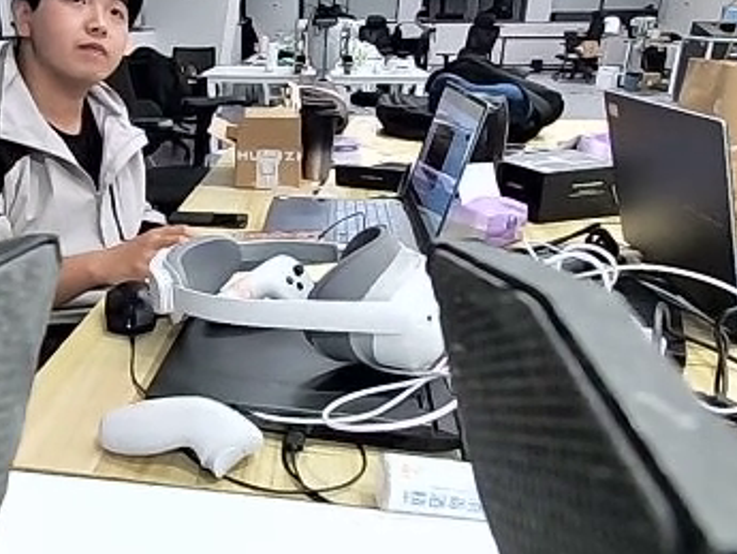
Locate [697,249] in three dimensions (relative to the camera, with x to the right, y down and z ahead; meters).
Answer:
(0.379, -0.036, 0.853)

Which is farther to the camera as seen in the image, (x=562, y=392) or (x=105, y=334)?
(x=105, y=334)

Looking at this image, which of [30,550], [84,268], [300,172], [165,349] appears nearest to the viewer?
[30,550]

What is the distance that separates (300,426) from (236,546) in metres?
0.128

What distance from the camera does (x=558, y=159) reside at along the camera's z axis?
1.321 metres

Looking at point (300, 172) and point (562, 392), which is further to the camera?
point (300, 172)

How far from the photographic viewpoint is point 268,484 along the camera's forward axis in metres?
0.495

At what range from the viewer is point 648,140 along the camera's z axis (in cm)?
92.7

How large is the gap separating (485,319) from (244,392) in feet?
1.668

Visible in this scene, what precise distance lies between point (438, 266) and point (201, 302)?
0.511 m

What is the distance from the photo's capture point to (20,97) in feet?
2.825

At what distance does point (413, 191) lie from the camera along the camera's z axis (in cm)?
117.9

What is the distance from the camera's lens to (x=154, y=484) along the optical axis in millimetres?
478

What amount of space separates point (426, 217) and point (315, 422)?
591 mm

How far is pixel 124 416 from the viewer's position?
1.641 feet

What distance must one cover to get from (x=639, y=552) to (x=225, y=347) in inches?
23.74

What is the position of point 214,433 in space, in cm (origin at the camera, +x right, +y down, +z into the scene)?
(-11.6, 11.8, 48.3)

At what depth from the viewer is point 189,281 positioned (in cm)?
62.3

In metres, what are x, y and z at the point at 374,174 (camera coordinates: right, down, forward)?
(0.012, -0.229, 1.445)

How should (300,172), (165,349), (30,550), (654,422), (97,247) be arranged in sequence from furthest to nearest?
(300,172) > (97,247) > (165,349) > (30,550) > (654,422)

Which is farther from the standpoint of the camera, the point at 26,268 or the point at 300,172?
the point at 300,172

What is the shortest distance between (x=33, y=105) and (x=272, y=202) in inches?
19.75

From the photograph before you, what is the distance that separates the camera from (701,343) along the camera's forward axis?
788 millimetres
